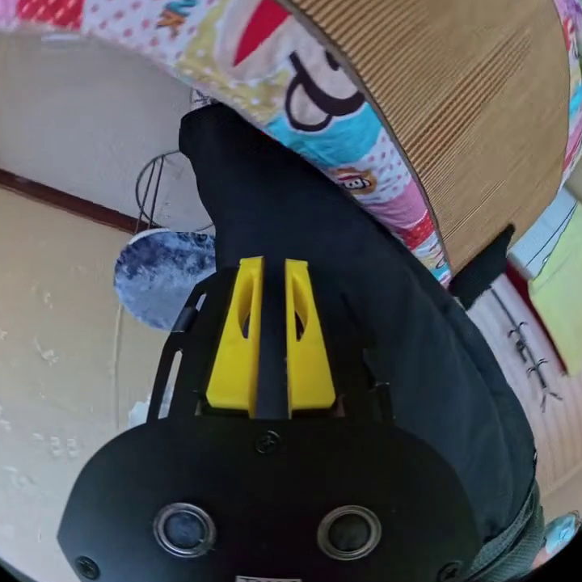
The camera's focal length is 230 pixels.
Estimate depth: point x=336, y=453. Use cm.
5 cm

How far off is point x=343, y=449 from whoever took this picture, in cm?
5 cm

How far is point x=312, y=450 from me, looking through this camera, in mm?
49 mm

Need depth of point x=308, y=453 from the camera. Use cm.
5 cm

